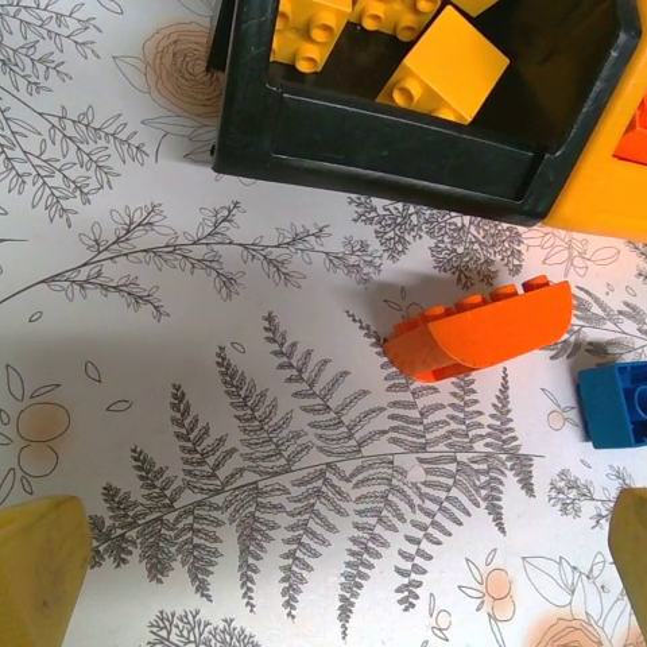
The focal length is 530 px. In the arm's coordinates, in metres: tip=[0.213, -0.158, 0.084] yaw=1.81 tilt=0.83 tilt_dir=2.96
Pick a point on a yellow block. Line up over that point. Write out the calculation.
Yellow block: at (452, 68)
Spot straight below the gripper: (249, 502)
Error right in the image ≈ 0.058 m
Error up in the image ≈ 0.146 m
Image right, in the arm's axes = (cos(yaw), sin(yaw)) = (cos(1.81), sin(1.81)) = (-0.237, 0.972)
Image up, in the arm's axes = (-sin(yaw), cos(yaw)) = (-0.972, -0.237)
Move = error right × image right + error up × image up = 0.058 × (-0.237, 0.972) + 0.146 × (-0.972, -0.237) = (-0.156, 0.022) m
Goal = tip + move = (0.213, -0.158) + (-0.156, 0.022) = (0.057, -0.136) m
Distance to move = √((-0.156)² + 0.022²) = 0.158 m
Already lined up (within 0.02 m)? 0.158 ≥ 0.02, so no
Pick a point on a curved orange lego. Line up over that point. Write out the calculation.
Curved orange lego: at (479, 333)
Spot straight below the gripper: (249, 502)
Error right in the image ≈ 0.064 m
Error up in the image ≈ 0.050 m
Image right, in the arm's axes = (cos(yaw), sin(yaw)) = (cos(1.81), sin(1.81)) = (-0.237, 0.972)
Image up, in the arm's axes = (-sin(yaw), cos(yaw)) = (-0.972, -0.237)
Move = error right × image right + error up × image up = 0.064 × (-0.237, 0.972) + 0.050 × (-0.972, -0.237) = (-0.064, 0.050) m
Goal = tip + move = (0.213, -0.158) + (-0.064, 0.050) = (0.149, -0.108) m
Distance to move = √((-0.064)² + 0.050²) = 0.081 m
Already lined up (within 0.02 m)? 0.081 ≥ 0.02, so no
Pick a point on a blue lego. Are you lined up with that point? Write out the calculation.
Blue lego: at (628, 401)
Spot straight below the gripper: (249, 502)
Error right in the image ≈ 0.141 m
Error up in the image ≈ 0.034 m
Image right, in the arm's axes = (cos(yaw), sin(yaw)) = (cos(1.81), sin(1.81)) = (-0.237, 0.972)
Image up, in the arm's axes = (-sin(yaw), cos(yaw)) = (-0.972, -0.237)
Move = error right × image right + error up × image up = 0.141 × (-0.237, 0.972) + 0.034 × (-0.972, -0.237) = (-0.066, 0.129) m
Goal = tip + move = (0.213, -0.158) + (-0.066, 0.129) = (0.147, -0.029) m
Distance to move = √((-0.066)² + 0.129²) = 0.145 m
Lined up (within 0.02 m)? 0.145 ≥ 0.02, so no
